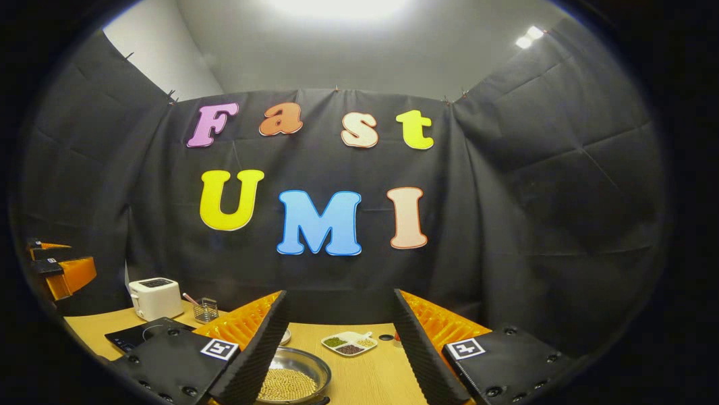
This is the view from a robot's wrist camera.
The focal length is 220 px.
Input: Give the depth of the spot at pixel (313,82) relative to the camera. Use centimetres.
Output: 221.3cm
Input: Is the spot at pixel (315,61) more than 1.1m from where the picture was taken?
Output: yes
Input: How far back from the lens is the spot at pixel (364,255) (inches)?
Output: 35.3in
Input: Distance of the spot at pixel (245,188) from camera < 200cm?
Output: yes
